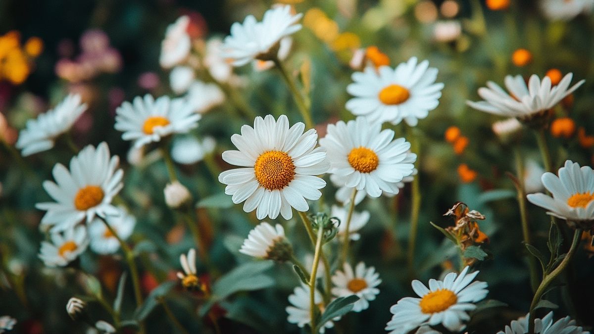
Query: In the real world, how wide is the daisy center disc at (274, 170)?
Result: 1.5 centimetres
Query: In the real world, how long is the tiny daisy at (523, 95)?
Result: 4.8 centimetres
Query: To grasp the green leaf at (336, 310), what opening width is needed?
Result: 0.7 centimetres
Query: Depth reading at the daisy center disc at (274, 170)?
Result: 23.7 centimetres
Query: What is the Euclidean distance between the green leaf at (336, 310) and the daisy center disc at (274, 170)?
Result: 5.9 centimetres
